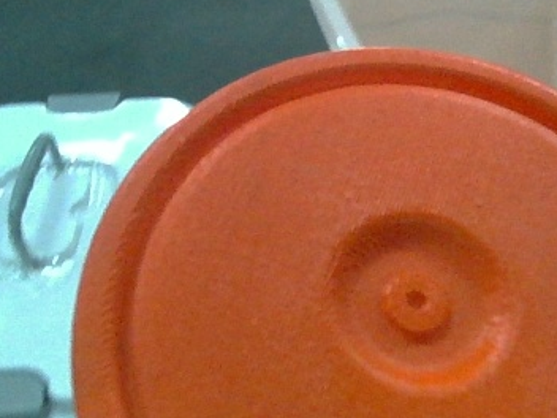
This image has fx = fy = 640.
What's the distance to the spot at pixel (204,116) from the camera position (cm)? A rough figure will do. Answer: 7 cm
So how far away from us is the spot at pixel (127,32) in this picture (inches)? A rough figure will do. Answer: 31 in
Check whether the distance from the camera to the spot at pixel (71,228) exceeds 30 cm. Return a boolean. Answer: True
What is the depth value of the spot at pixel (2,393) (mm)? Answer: 334 mm
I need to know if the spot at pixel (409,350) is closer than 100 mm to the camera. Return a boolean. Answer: True
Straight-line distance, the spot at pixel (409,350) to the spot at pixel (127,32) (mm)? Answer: 781 mm
